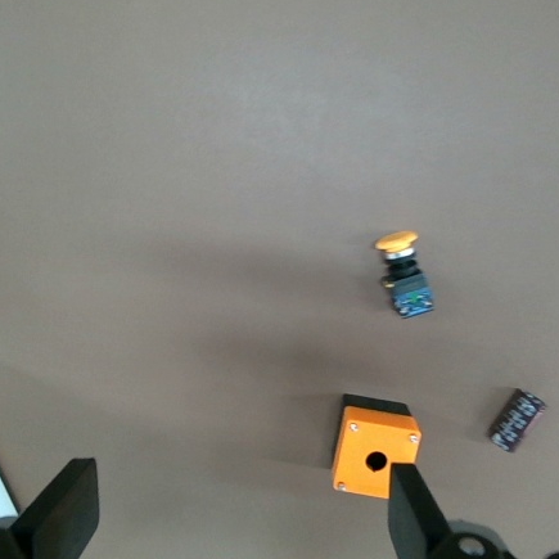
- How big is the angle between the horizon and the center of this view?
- approximately 78 degrees
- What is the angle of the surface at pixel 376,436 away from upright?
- approximately 88 degrees
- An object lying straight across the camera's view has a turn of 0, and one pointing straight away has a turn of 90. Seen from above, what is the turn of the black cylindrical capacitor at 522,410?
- approximately 60 degrees
